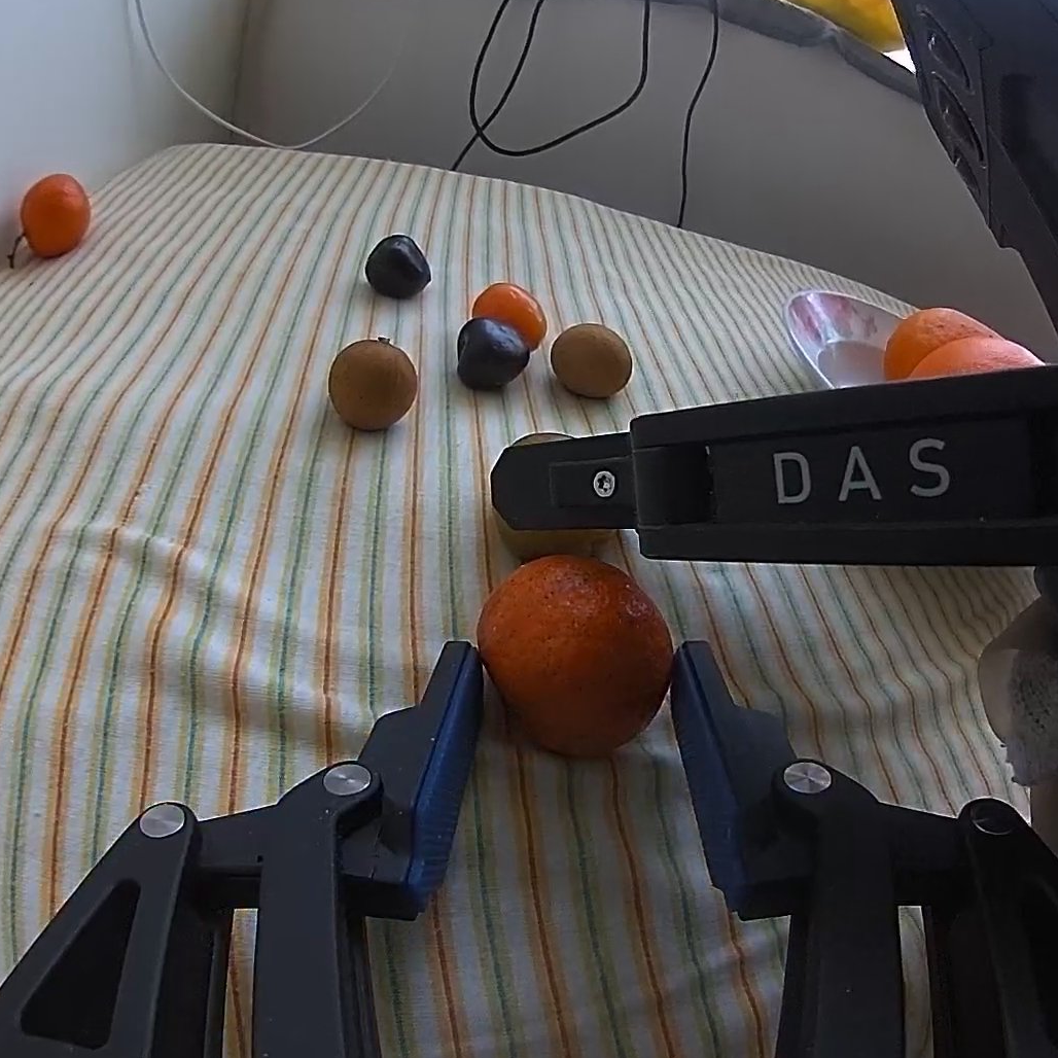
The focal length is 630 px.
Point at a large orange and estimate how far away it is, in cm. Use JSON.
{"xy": [575, 646], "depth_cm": 10.5}
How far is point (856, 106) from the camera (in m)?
0.45
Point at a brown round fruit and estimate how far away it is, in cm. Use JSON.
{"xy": [369, 381], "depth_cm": 16.3}
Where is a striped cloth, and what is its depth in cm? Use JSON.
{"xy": [101, 567], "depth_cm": 11.2}
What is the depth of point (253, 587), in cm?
12.6
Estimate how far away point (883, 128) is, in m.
0.47
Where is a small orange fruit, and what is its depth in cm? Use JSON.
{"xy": [924, 330], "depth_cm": 24.7}
